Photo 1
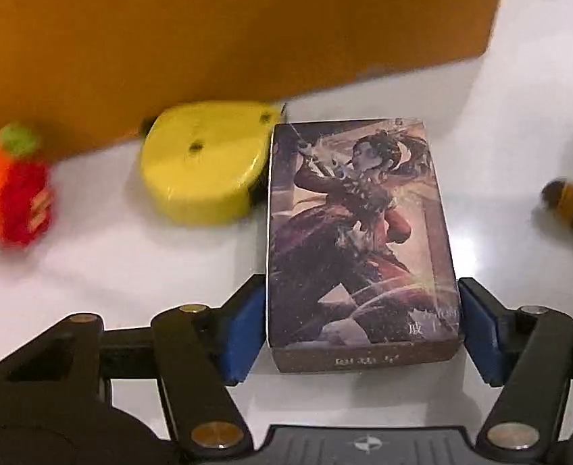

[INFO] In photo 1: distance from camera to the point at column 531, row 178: 17.7 centimetres
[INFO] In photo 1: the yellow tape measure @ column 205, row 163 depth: 17.0 centimetres
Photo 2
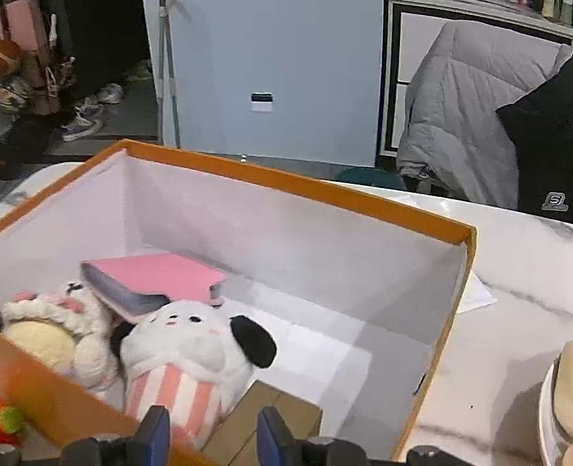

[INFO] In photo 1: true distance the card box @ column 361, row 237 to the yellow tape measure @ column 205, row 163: 6.3 centimetres
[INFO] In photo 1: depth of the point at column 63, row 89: 17.1 centimetres
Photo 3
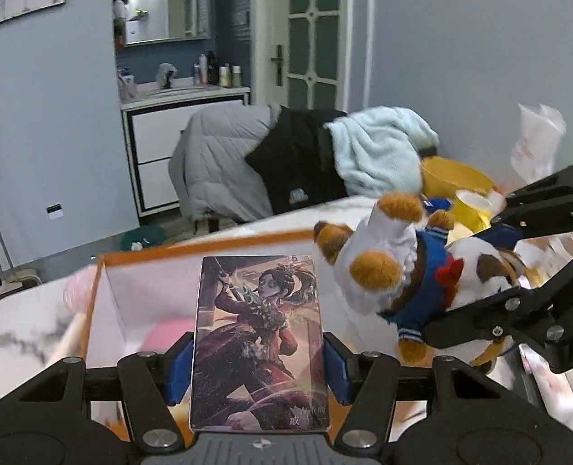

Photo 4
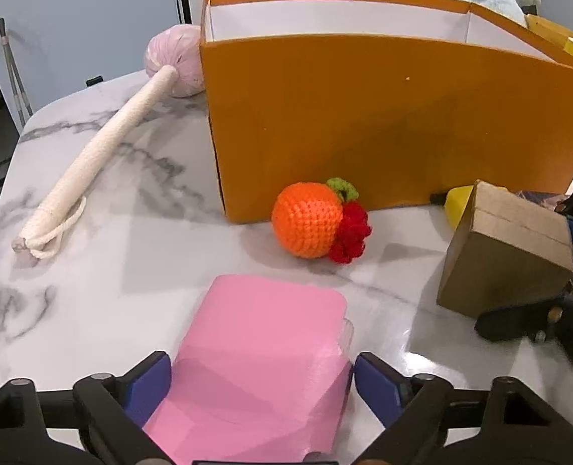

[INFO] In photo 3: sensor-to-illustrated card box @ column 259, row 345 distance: 12.1 centimetres
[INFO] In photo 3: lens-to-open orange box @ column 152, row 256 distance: 32.9 centimetres
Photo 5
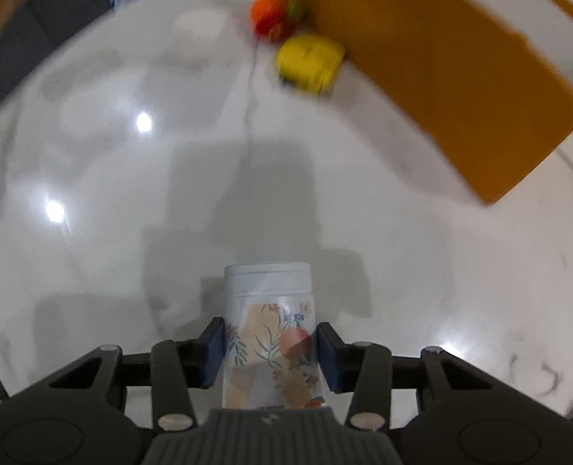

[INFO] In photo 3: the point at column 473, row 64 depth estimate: 74.5 centimetres
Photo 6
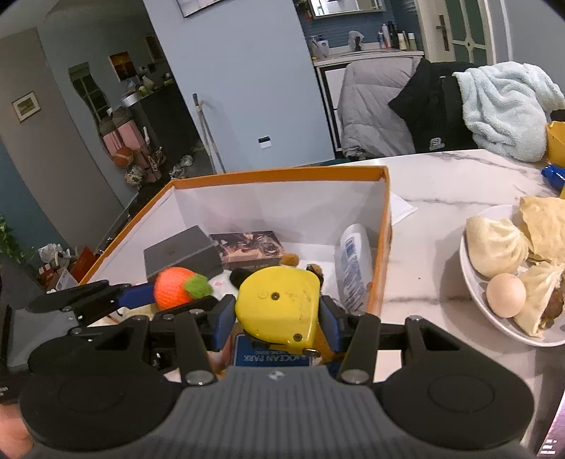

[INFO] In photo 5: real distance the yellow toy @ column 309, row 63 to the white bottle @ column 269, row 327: 20.2 centimetres
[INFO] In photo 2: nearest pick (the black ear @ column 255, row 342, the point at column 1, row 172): the black ear @ column 255, row 342
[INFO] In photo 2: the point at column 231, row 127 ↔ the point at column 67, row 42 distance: 136.8 centimetres
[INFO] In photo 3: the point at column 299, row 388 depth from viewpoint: 11.0 centimetres
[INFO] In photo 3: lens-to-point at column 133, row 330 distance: 36.0 centimetres
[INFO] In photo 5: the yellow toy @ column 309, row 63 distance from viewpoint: 23.1 centimetres
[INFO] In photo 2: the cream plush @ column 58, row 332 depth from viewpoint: 28.7 centimetres
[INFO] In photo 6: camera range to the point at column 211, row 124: 176.3 centimetres
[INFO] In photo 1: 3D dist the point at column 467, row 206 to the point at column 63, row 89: 15.6 centimetres
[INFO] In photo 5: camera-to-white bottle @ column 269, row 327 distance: 11.8 centimetres
